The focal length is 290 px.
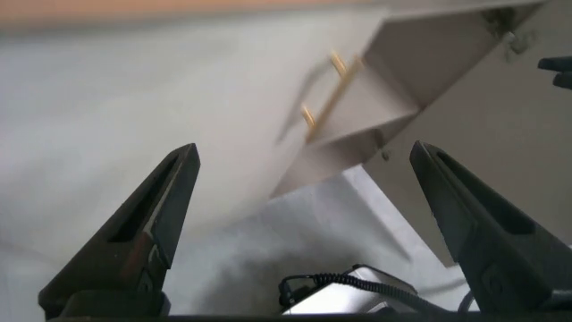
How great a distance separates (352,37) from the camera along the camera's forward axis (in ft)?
0.964

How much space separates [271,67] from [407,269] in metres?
0.928

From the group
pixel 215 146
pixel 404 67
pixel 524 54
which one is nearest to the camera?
pixel 215 146

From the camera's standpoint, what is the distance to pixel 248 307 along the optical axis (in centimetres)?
77.5

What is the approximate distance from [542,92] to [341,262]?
0.649 metres

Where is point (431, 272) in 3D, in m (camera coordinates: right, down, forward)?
(0.501, 0.370, 0.993)

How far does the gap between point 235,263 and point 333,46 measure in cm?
67.2

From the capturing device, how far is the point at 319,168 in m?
0.861

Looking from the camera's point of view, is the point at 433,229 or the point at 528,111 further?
the point at 433,229

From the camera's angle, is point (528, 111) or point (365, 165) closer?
point (528, 111)

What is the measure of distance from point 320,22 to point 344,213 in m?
0.790

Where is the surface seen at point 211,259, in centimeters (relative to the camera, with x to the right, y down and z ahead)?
(-20.1, 25.8, 78.8)

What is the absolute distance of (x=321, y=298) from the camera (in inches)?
24.52

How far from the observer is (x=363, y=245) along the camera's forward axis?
0.948m

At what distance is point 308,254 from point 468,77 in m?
0.615

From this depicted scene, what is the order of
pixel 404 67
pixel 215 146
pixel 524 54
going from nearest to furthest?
pixel 215 146
pixel 524 54
pixel 404 67

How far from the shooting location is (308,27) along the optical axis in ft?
0.808

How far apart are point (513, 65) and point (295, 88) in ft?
1.459

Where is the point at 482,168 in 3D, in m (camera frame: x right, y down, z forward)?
(0.428, 0.008, 0.627)

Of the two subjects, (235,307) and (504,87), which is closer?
(504,87)

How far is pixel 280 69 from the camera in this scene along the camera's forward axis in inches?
11.05

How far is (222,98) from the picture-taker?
0.276 meters

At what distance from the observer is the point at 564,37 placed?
17.59 inches
